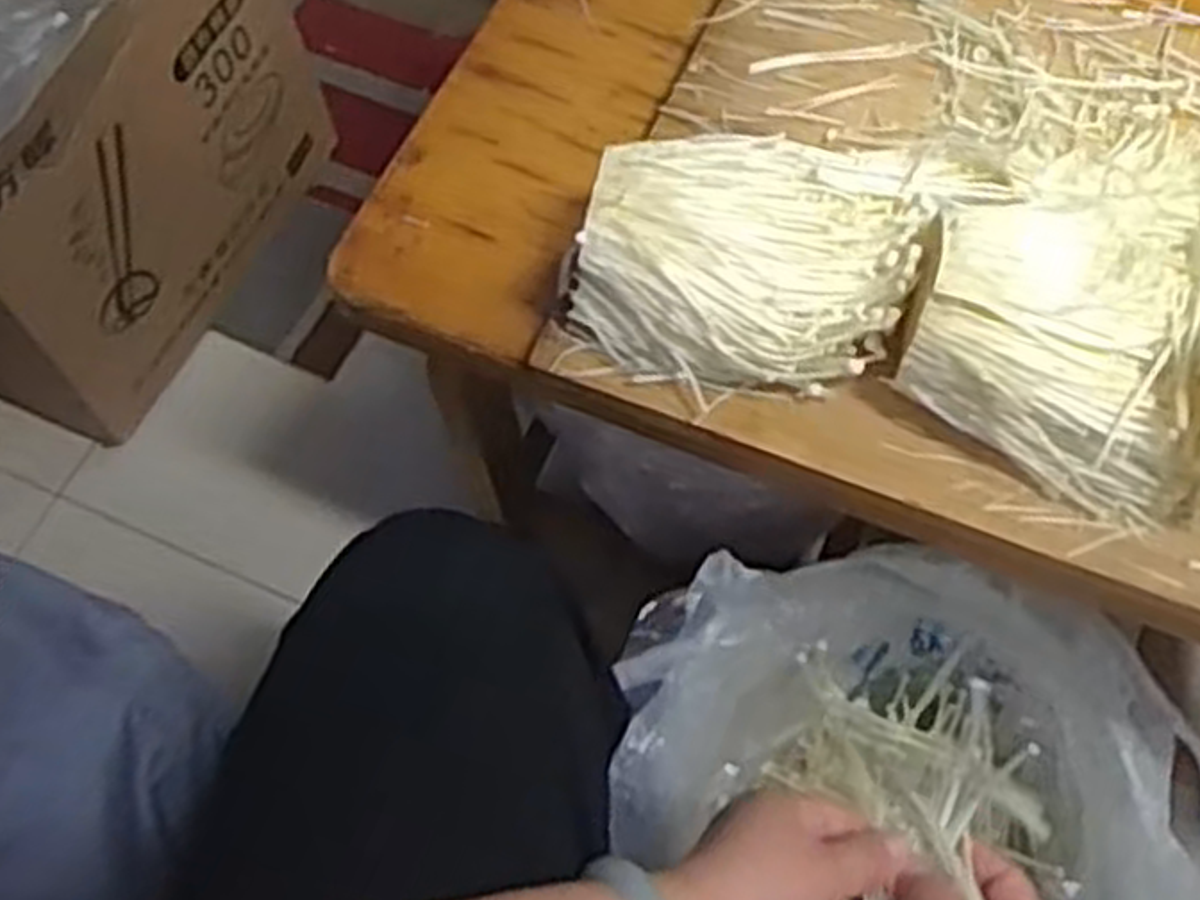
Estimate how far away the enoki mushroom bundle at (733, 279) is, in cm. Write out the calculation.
Opposite edges: (568, 263), (918, 263)
Physical size ≈ 16.2 cm
Size in the image = 918 - 568 = 350 px
Focal length ≈ 1300 px
Depth = focal length * physical size / size in the image = 1300 * 16.2 / 350 = 60.2 cm
